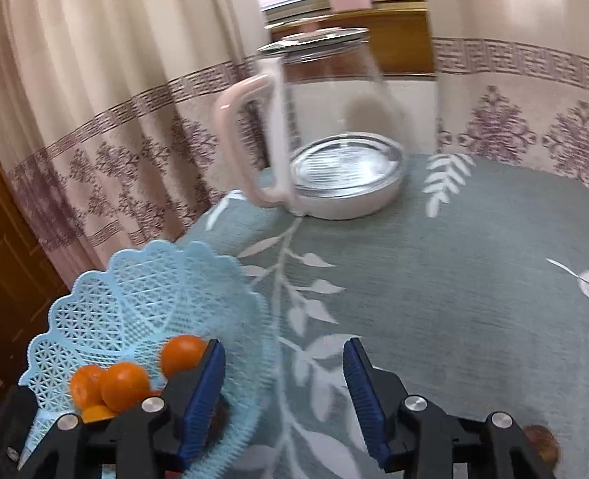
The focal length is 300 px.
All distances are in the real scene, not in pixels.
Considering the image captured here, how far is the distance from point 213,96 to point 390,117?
309mm

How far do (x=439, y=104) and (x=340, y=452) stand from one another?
0.419 m

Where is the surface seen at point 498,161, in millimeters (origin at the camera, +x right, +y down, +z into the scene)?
(280, -115, 339)

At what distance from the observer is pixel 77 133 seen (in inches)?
27.54

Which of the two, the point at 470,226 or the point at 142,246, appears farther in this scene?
the point at 142,246

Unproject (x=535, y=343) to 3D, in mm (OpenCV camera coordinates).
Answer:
(173, 68, 154)

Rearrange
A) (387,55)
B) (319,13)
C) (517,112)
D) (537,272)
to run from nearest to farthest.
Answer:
(537,272)
(517,112)
(387,55)
(319,13)

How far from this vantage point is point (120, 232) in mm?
1051

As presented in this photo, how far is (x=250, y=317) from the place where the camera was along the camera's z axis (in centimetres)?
17.9

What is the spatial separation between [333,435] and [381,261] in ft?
0.494

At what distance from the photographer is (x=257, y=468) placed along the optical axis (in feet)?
0.466

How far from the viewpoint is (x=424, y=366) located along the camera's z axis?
17.1 cm

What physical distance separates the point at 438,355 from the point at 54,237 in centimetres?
150.6

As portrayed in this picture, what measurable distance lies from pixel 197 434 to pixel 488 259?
253mm

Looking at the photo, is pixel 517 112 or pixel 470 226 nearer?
pixel 470 226

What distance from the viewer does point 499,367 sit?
0.153 meters

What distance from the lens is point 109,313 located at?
23.0cm

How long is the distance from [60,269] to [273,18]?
1451 mm

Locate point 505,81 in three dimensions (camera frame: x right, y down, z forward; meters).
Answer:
(0.297, -0.232, 0.306)

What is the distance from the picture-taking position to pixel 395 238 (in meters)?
0.274

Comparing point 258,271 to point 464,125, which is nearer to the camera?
point 258,271

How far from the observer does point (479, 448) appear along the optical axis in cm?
5.6

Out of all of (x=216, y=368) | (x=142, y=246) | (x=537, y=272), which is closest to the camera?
(x=216, y=368)
